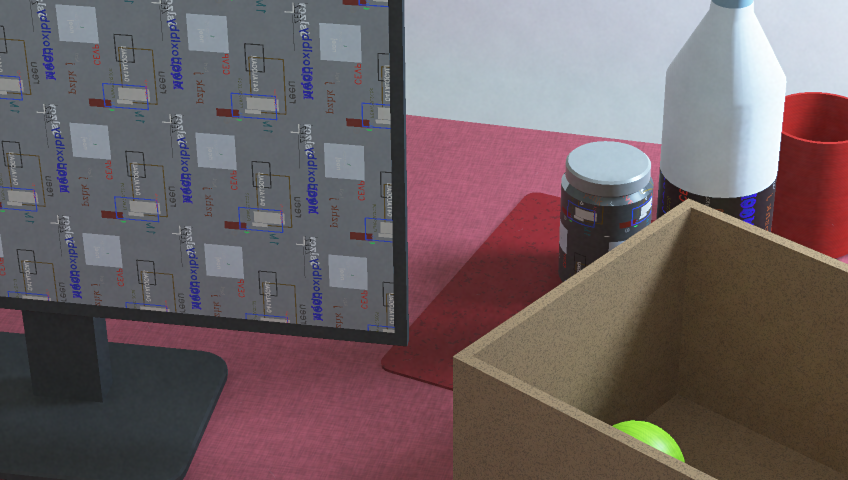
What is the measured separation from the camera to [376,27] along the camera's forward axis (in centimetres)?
128.0

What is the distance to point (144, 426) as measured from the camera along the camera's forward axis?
1475mm

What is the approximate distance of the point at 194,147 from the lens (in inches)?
53.25

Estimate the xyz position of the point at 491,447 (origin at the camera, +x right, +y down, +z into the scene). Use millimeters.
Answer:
(44, 134, 1281)

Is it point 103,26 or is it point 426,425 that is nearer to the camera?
point 103,26

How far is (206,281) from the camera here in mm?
1411

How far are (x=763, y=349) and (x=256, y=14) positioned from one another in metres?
0.444

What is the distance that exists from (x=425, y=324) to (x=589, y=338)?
24.8 cm

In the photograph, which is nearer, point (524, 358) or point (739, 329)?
point (524, 358)

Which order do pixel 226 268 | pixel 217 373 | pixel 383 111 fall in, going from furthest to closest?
pixel 217 373 > pixel 226 268 > pixel 383 111

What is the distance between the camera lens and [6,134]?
137.3 centimetres

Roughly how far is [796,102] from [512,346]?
502 millimetres

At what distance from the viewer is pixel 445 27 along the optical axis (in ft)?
6.382

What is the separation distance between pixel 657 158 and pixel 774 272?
44.5 centimetres

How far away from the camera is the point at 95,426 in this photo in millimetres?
1476

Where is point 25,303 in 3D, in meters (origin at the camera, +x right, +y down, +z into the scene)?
(-0.292, 0.047, 1.450)

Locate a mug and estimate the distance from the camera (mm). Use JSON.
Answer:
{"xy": [813, 173], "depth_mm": 1630}

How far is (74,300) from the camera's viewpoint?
1441mm
